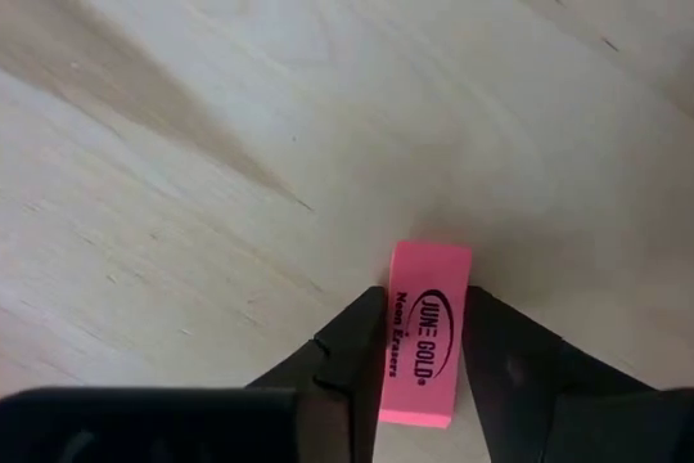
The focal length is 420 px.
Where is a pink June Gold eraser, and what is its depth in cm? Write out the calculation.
Position in the image: (424, 331)
Opposite edges: (414, 424), (432, 245)
Size in pixels = √((432 - 414)² + (424 - 245)²) = 180 px
True size ≈ 4.3 cm
Distance = focal length · true size / size in pixels = 420 · 4.3 / 180 = 10.0 cm
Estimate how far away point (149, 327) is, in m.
0.111
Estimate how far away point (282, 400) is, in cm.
3.5
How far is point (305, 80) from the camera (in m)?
0.103
